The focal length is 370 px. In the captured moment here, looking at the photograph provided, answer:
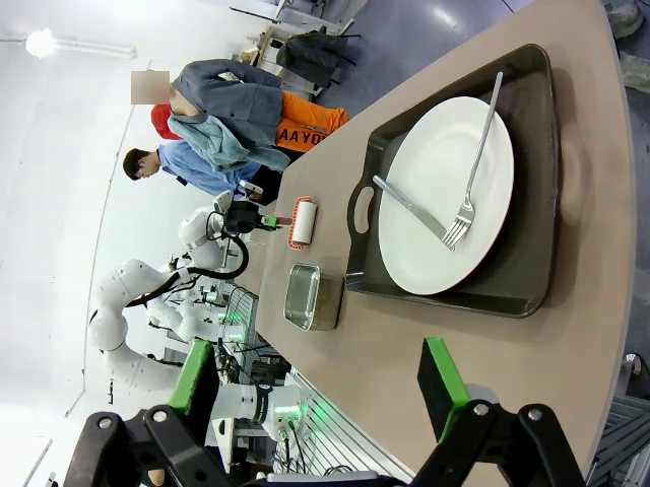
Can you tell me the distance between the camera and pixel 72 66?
11.545 ft

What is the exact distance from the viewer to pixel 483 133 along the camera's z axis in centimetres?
36.7

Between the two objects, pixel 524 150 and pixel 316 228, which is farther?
pixel 316 228

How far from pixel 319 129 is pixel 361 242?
5.013 ft

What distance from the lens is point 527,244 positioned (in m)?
0.323

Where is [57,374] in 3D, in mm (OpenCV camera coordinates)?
(-3811, 1770, 4019)

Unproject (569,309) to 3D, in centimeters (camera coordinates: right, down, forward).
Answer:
(21.2, 5.2, 27.0)

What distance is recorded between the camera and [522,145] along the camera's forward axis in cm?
34.6

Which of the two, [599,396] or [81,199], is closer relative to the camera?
[599,396]

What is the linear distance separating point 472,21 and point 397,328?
183.4 cm

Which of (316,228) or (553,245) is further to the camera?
(316,228)

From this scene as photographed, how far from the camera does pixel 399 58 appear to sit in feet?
7.448

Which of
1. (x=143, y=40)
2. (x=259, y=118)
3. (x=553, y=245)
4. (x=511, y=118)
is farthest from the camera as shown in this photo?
(x=143, y=40)

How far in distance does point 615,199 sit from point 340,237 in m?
0.553

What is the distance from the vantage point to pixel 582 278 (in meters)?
0.263

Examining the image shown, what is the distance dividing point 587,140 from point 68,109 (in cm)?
513.3

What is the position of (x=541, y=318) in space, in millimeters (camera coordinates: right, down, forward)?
(199, 63, 296)

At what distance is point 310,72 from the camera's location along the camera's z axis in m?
3.072

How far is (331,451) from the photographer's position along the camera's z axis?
0.888m

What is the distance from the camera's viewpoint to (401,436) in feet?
1.441

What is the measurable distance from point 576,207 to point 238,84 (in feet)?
6.023

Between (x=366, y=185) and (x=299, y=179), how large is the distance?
52.5cm

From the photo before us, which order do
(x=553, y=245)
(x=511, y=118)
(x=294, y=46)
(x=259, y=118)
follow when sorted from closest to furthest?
(x=553, y=245) → (x=511, y=118) → (x=259, y=118) → (x=294, y=46)
